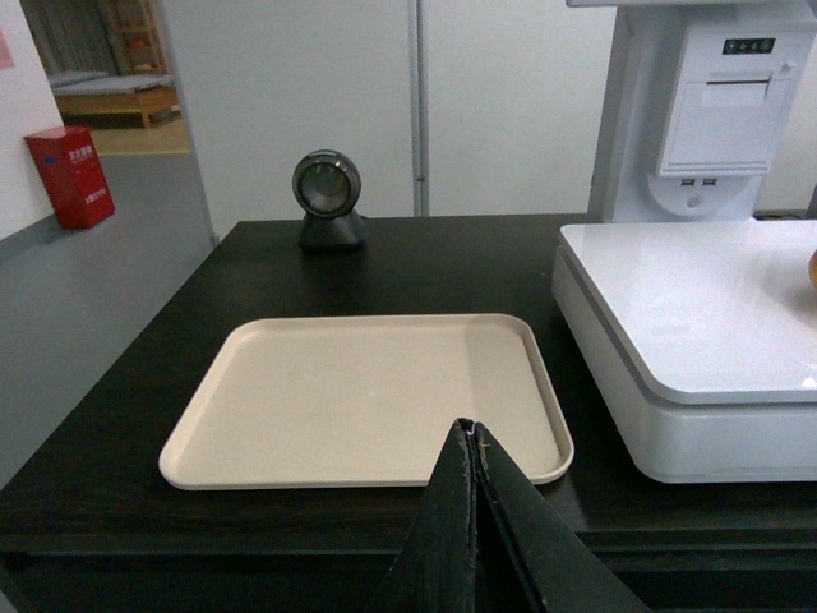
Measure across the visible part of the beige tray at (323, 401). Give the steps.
Real span ≈ 30.7 cm
Opposite edges: (188, 404), (554, 398)
Span in the image = sqrt((554 - 188)^2 + (404 - 398)^2) = 366 px
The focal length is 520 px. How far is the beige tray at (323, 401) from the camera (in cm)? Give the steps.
Distance = focal length * real span / span in the image = 520 * 30.7 / 366 = 43.6 cm
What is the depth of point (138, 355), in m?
0.518
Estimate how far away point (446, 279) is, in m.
0.647
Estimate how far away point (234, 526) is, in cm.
34.1
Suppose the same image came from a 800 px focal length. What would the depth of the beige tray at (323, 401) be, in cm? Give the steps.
Distance = focal length * real span / span in the image = 800 * 30.7 / 366 = 67.1 cm
